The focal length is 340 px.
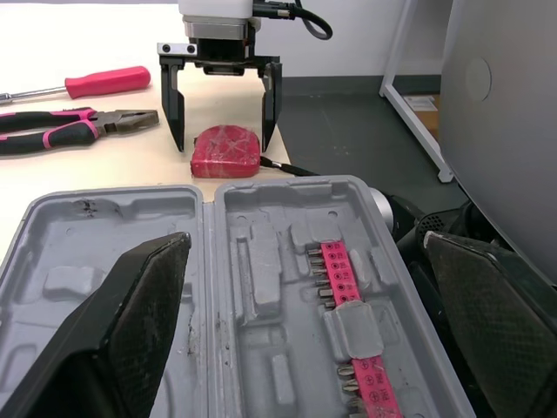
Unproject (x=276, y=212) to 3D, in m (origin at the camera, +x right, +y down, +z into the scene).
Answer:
(-0.003, 0.002, 0.262)

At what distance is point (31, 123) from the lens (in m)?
0.32

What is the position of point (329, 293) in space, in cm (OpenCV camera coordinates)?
(3.1, 5.3, 21.3)

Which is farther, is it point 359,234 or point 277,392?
point 359,234

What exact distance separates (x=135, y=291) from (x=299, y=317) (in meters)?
0.15

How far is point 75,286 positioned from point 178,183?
0.11 meters

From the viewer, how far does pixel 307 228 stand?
245mm

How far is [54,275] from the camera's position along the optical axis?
0.662 feet

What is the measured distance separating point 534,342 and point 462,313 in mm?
22

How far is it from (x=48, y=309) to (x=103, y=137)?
0.598 feet

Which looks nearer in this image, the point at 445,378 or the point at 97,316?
the point at 97,316

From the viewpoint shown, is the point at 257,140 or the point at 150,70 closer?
the point at 257,140

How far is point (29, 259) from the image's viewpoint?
0.710 feet

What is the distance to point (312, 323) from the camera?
204mm

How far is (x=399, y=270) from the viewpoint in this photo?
224 millimetres

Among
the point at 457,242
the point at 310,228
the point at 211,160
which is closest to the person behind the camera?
the point at 457,242

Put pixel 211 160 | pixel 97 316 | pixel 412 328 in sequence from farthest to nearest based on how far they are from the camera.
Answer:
pixel 211 160 → pixel 412 328 → pixel 97 316

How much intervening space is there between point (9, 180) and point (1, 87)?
0.17m

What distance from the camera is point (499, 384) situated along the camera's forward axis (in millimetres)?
69

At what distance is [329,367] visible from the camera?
0.619 ft

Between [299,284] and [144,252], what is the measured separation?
0.509 ft

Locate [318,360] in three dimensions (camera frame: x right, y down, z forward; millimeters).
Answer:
(21, 85, 191)

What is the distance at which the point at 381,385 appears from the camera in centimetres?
17.6
